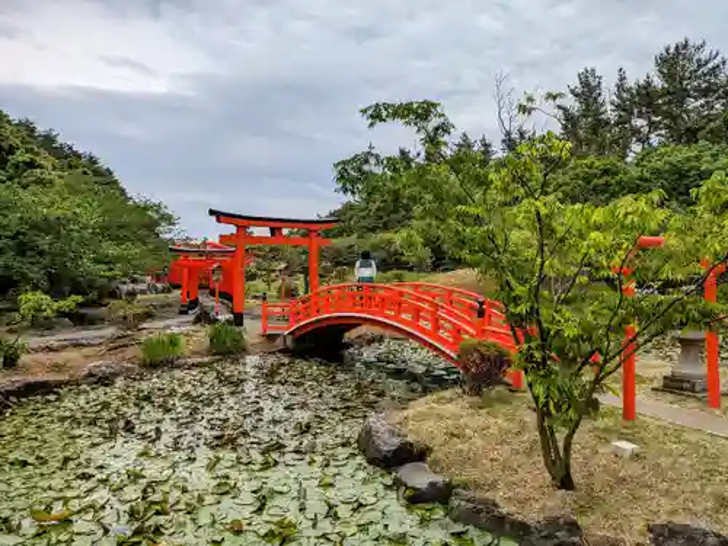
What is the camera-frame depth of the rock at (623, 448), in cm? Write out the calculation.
Edge pixels: (610, 444), (638, 452)
Real size across the line of sight ~ 28.5 cm
Apparent size = sqrt((638 - 610)**2 + (452 - 444)**2) = 29 px
Focal length ~ 560 px
Depth = focal length * real size / apparent size = 560 * 28.5 / 29 = 550.3 cm
